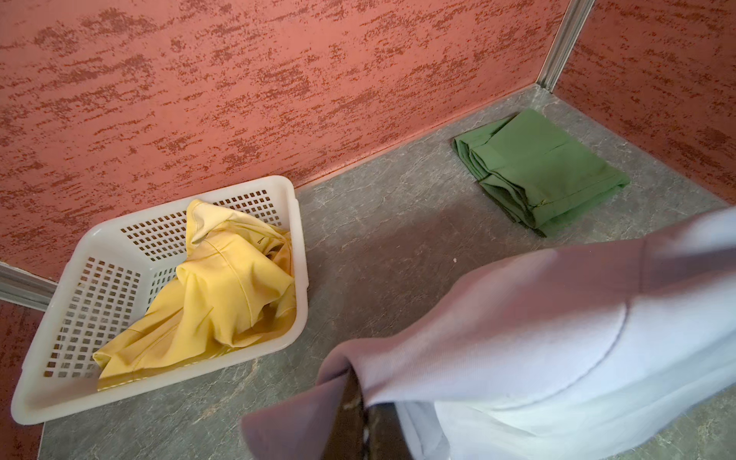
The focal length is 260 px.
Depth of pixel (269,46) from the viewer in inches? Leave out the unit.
14.6
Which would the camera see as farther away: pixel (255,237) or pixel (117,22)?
pixel (255,237)
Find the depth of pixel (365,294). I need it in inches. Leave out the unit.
16.9
